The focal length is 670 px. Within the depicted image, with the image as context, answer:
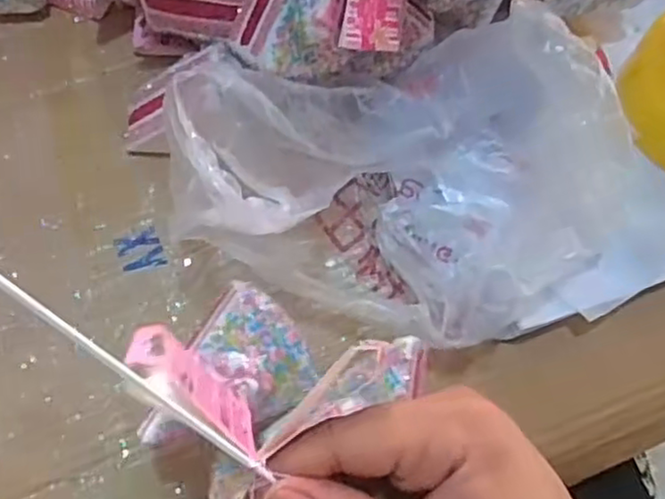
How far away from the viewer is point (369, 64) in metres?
0.44

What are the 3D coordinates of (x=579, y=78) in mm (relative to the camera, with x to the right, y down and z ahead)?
(128, -90, 350)

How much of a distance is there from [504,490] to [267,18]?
0.29 m

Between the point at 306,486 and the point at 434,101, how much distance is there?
260 millimetres

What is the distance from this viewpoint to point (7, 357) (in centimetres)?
39.6

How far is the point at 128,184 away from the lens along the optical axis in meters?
0.45

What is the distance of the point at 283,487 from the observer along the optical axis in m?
0.23

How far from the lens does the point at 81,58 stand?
0.48 meters

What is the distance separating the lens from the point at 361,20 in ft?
1.25

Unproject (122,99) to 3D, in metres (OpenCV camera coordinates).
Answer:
(-0.149, -0.107, 0.463)

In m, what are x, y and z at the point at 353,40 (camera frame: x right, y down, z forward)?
(0.012, -0.122, 0.383)

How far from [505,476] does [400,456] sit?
0.03m

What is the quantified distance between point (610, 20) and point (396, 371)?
317mm

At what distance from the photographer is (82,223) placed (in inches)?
17.13

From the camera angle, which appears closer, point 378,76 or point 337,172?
point 337,172

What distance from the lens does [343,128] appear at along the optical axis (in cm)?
39.7

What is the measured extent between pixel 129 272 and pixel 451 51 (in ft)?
0.80

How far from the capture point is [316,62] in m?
0.41

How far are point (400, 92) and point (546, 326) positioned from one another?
16.9cm
